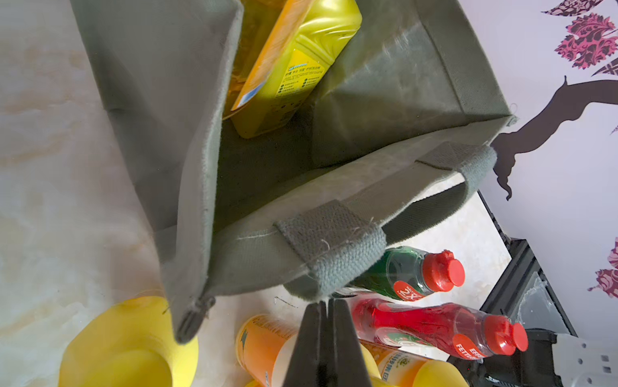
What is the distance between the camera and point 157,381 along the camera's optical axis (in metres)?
0.101

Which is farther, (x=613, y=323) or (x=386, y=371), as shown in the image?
(x=613, y=323)

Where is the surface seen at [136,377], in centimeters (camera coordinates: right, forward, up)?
(-5.8, 9.9, -5.7)

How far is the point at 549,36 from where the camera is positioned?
1.606 feet

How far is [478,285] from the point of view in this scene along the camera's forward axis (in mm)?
555

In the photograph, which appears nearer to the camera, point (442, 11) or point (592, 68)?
point (442, 11)

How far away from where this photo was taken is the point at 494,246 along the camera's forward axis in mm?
612

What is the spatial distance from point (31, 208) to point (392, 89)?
363 millimetres

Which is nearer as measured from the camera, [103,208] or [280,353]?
[280,353]

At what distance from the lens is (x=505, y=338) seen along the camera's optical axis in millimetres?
248

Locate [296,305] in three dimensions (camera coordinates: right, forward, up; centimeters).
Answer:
(-1.5, 37.4, -13.7)

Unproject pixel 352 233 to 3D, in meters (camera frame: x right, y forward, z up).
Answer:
(0.018, 0.111, -0.015)

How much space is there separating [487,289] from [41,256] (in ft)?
2.312

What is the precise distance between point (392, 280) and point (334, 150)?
0.155 meters

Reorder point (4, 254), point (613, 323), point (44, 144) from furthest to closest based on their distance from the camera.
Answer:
point (613, 323), point (44, 144), point (4, 254)

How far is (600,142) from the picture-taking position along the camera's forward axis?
1.632 ft

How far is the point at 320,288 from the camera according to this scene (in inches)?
3.75

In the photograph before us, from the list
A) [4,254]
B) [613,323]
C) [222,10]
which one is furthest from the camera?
[613,323]

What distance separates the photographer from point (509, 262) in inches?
24.72

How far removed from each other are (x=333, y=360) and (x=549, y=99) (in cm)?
71.9

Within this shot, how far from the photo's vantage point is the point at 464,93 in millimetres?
209

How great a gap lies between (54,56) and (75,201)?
16.2 centimetres

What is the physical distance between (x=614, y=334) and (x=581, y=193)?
32.7 centimetres
